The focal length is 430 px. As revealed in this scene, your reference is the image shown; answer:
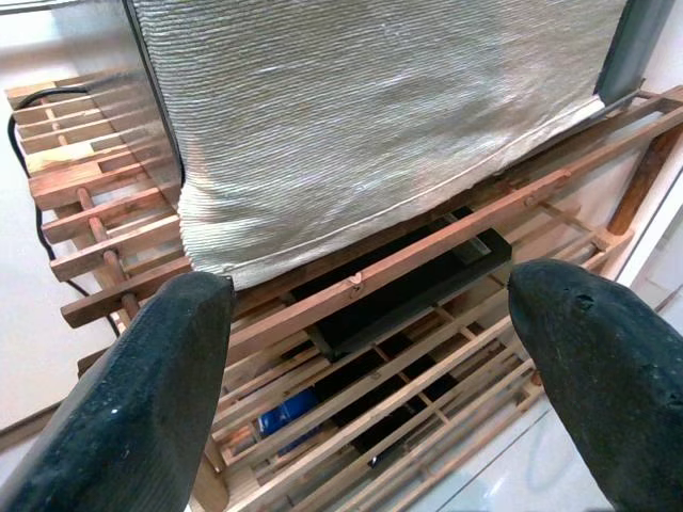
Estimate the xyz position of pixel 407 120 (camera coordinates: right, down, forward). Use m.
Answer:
(0.036, -0.070, 0.231)

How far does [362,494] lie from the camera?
0.580 metres

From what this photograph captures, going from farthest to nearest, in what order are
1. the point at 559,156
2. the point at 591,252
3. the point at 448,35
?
the point at 591,252, the point at 559,156, the point at 448,35

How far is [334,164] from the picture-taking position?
21.7 cm

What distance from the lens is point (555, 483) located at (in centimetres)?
78.0

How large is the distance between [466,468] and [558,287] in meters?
0.857

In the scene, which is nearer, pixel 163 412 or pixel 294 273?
pixel 163 412

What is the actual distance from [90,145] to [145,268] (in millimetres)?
182

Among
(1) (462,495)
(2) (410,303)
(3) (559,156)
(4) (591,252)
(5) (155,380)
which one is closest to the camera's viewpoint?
(5) (155,380)

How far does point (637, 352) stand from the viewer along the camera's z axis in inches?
2.46

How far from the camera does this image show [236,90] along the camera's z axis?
172 mm

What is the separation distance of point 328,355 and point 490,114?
262 mm

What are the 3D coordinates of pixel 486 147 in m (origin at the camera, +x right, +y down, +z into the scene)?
(0.096, -0.067, 0.281)

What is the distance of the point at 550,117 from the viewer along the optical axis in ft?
1.028

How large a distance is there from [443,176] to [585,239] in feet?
1.391

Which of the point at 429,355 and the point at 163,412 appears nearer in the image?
the point at 163,412

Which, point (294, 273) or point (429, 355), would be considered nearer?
point (294, 273)

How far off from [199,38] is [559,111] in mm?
271

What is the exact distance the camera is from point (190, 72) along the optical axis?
0.535 ft

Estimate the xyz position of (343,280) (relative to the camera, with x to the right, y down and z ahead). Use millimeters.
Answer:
(2, 19, 265)

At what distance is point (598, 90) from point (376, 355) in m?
0.312

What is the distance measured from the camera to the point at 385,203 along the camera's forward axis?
0.817ft

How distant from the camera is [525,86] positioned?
0.909 feet
